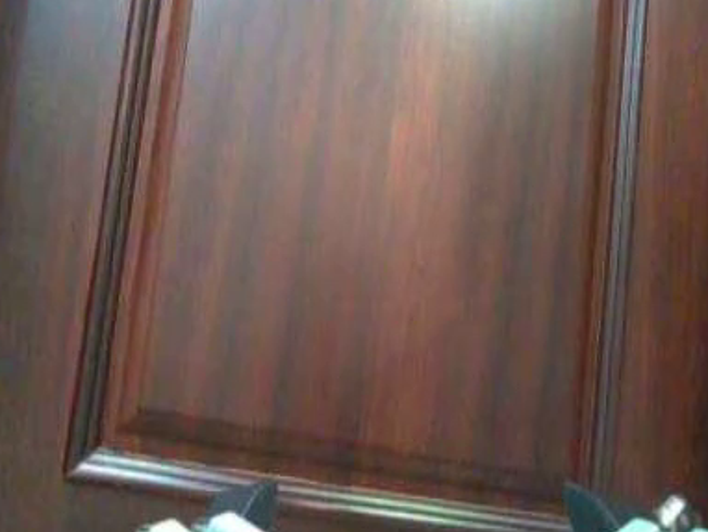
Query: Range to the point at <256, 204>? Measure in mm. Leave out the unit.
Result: 481
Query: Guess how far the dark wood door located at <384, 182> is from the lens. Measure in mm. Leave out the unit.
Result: 496
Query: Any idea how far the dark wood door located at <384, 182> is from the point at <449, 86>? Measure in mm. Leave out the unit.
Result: 86
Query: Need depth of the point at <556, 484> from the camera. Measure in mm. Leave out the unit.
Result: 490
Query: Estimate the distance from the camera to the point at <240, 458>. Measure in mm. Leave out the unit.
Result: 461
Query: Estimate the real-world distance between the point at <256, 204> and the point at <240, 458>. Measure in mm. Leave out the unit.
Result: 148
